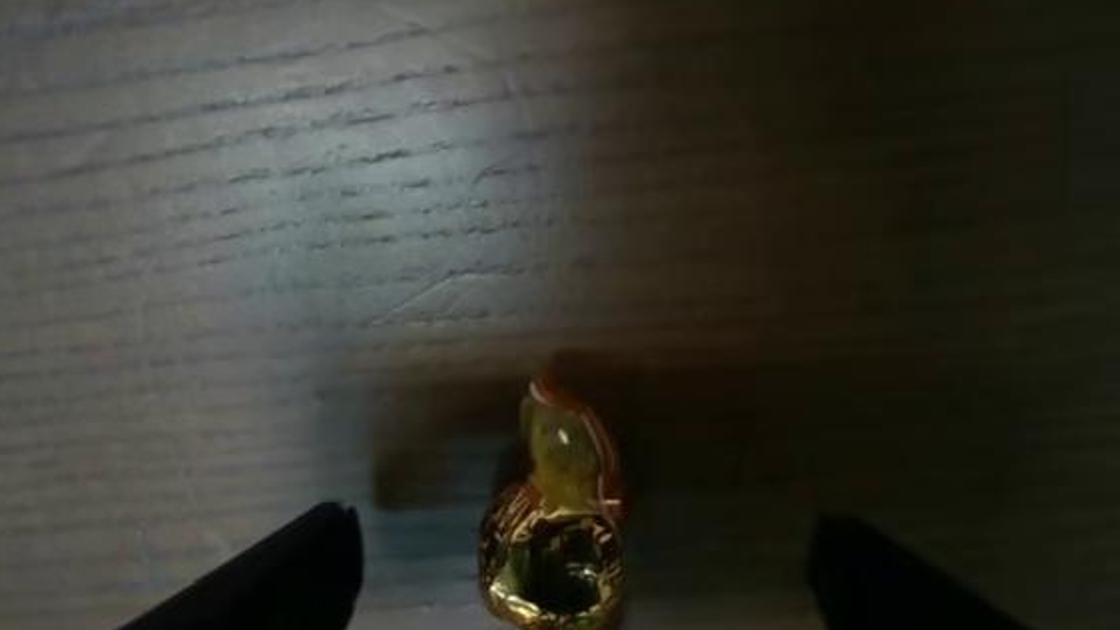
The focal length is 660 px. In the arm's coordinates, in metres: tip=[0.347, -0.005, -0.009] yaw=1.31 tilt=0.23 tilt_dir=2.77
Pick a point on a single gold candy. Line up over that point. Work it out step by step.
Single gold candy: pixel (553, 545)
Spot straight below the gripper: (594, 509)
Error right in the image ≈ -0.007 m
Error up in the image ≈ 0.001 m
Image right, in the arm's axes = (cos(yaw), sin(yaw)) = (cos(1.31), sin(1.31)) = (0.258, 0.966)
Image up, in the arm's axes = (-sin(yaw), cos(yaw)) = (-0.966, 0.258)
Move = error right × image right + error up × image up = -0.007 × (0.258, 0.966) + 0.001 × (-0.966, 0.258) = (-0.003, -0.007) m
Goal = tip + move = (0.347, -0.005) + (-0.003, -0.007) = (0.344, -0.012) m
Distance to move = √((-0.003)² + (-0.007)²) = 0.008 m
Lined up before moving (within 0.02 m)? 0.008 < 0.02, so yes
